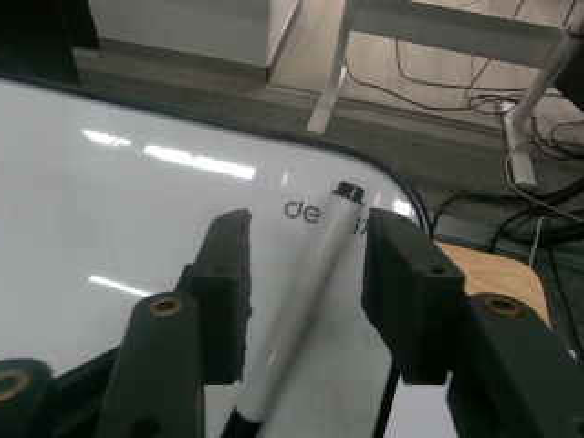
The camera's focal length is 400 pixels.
In this image, the surface at [579, 188] is behind the surface at [146, 119] by roughly 132 cm.
